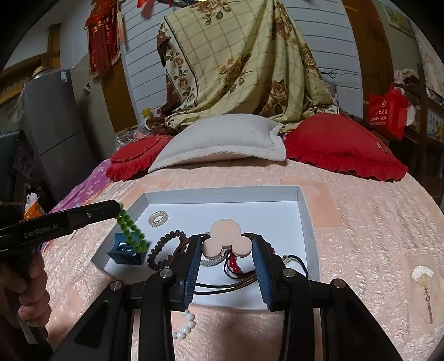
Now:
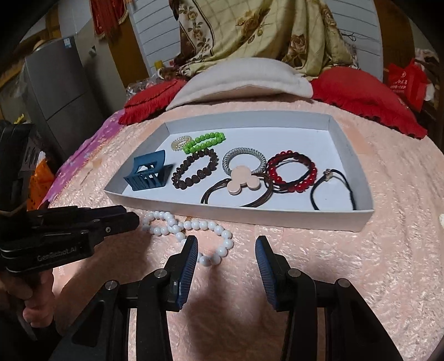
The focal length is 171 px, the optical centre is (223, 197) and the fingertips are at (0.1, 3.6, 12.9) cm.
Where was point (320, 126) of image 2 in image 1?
[289, 198]
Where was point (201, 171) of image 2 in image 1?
[171, 256]
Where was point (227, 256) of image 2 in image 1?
[190, 332]
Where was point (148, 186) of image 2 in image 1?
[128, 262]
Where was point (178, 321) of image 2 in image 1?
out of view
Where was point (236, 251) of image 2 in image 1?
[197, 329]
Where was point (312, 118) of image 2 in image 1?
[280, 191]
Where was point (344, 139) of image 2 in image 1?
[307, 218]
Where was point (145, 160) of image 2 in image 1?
[125, 237]
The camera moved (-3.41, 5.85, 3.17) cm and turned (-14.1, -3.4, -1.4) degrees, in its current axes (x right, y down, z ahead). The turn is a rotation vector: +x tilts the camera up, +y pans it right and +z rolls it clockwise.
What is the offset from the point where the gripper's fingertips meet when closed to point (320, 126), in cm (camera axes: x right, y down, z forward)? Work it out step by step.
Same point in image 1: (289, 198)
Lens distortion: too large to triangulate
Depth ≈ 24.7 cm
Right of the camera ≈ 17.1 cm
Down from the camera ≈ -12.5 cm
From the fingertips = (right, down, depth) - fingertips = (17.1, -12.5, 24.7) - (0.1, 3.6, 12.9) = (17.0, -16.1, 11.8) cm
Would closing now pinch that exact spot? no
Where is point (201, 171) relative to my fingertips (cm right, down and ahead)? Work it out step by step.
Same point in image 1: (171, 256)
Lens distortion: too large to triangulate
Depth ≈ 21.9 cm
Right of the camera = (x - centre x) · depth / focal length = (201 - 223) · 21.9 / 171 = -2.8 cm
Down from the camera = (y - centre y) · depth / focal length = (171 - 197) · 21.9 / 171 = -3.3 cm
From the fingertips = (right, down, depth) - fingertips = (-2.8, -3.3, 21.9) - (0.1, 3.6, 12.9) = (-2.9, -6.9, 9.0) cm
Would closing now pinch that exact spot? no
